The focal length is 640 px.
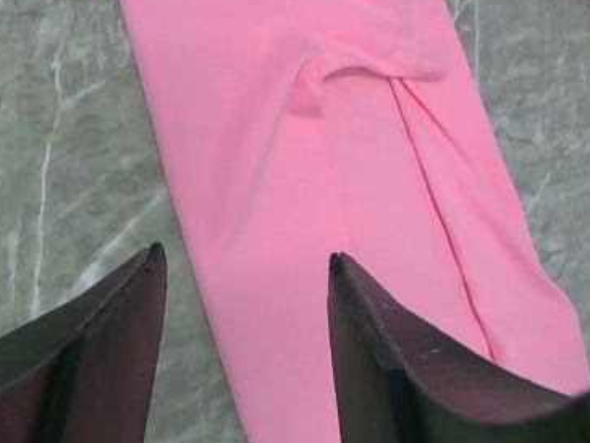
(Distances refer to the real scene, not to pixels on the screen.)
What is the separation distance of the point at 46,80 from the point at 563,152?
401 millimetres

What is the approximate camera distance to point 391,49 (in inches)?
17.28

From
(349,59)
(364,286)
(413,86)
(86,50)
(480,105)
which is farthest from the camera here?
(480,105)

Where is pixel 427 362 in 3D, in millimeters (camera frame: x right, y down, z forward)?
(17, 19, 85)

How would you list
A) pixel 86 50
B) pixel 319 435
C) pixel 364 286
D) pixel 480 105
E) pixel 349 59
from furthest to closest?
pixel 480 105
pixel 349 59
pixel 319 435
pixel 86 50
pixel 364 286

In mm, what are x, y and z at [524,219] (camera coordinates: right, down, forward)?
(174, -2, 487)

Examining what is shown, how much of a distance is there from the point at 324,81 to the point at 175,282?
0.164m

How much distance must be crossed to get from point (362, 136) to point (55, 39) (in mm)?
201

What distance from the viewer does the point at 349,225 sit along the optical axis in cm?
41.3

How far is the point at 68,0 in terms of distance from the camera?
1.111 ft

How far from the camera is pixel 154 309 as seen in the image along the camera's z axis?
0.440 feet

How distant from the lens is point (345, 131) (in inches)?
16.43

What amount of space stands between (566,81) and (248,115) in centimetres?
30.3

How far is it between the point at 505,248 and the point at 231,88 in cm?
24.1

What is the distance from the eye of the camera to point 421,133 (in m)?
0.447

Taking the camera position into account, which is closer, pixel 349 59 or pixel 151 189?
pixel 151 189

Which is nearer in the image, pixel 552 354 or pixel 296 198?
pixel 296 198

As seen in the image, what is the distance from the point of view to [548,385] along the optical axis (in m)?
0.482

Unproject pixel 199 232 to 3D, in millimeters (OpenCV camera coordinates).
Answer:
(-55, 6, 362)

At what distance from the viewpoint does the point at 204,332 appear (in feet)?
1.181

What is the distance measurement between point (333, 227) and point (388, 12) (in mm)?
159

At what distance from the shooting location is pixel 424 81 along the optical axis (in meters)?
0.453

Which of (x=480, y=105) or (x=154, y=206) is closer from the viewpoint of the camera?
(x=154, y=206)
